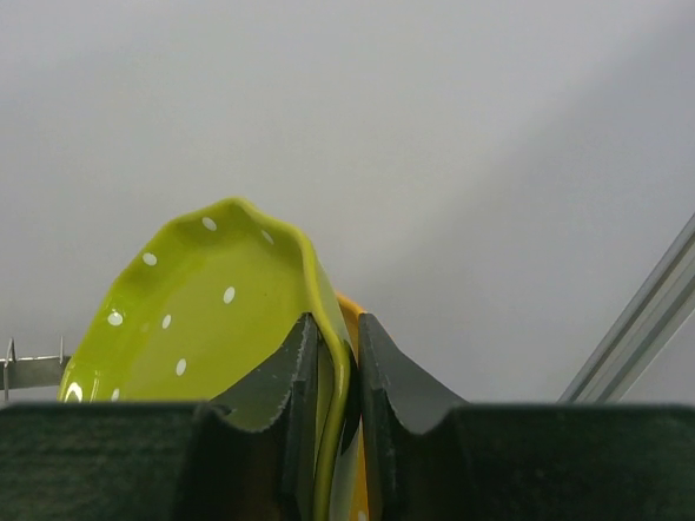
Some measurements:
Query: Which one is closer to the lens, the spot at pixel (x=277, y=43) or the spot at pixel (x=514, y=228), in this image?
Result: the spot at pixel (x=277, y=43)
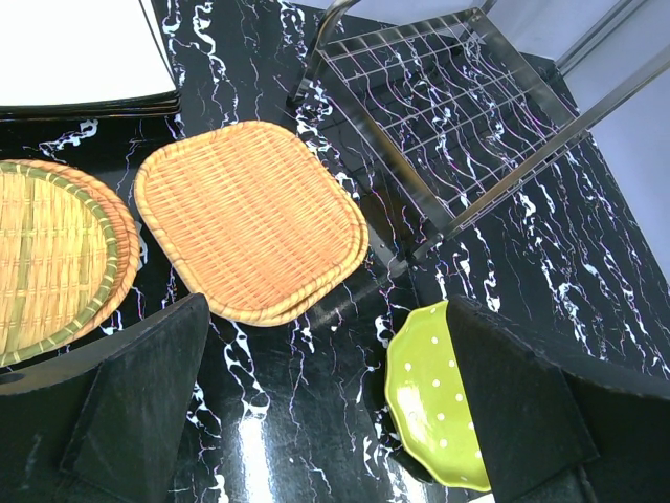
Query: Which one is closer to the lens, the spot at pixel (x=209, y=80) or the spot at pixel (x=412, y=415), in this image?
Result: the spot at pixel (x=412, y=415)
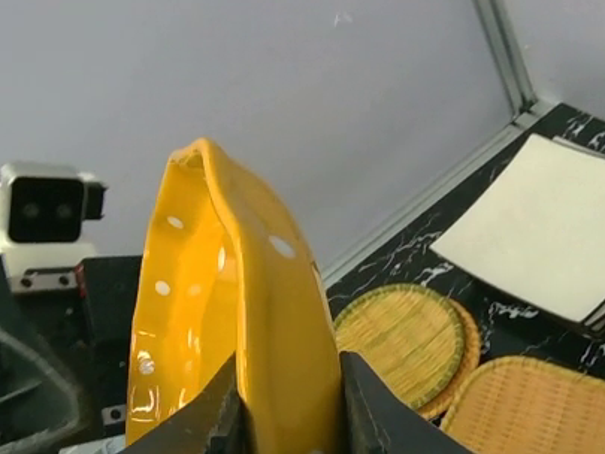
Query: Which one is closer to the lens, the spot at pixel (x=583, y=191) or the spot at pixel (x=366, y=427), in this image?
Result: the spot at pixel (x=366, y=427)
